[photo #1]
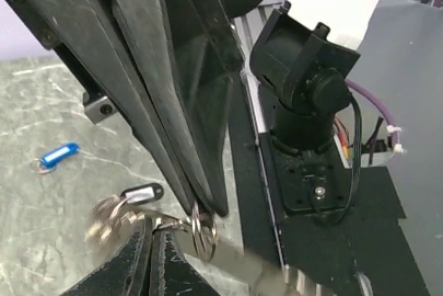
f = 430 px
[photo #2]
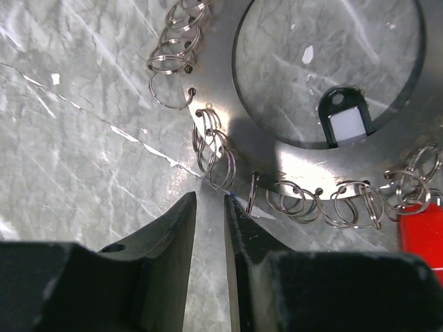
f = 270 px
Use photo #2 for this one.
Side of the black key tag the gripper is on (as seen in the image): left
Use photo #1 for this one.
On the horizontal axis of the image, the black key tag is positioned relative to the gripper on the left.
